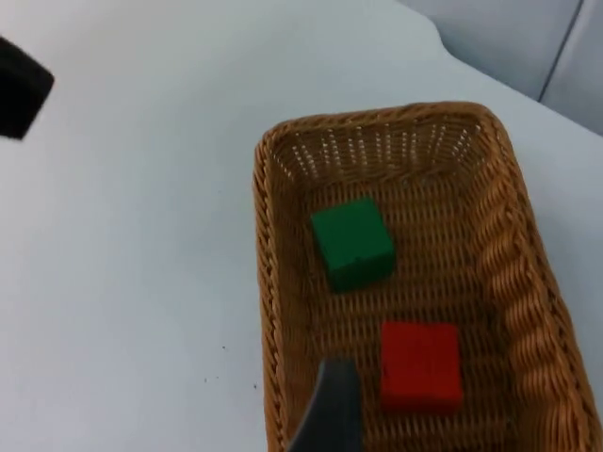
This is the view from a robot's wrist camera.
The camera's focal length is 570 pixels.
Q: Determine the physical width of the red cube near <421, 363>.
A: ~0.048 metres
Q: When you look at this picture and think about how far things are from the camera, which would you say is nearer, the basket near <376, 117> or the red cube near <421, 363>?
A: the red cube
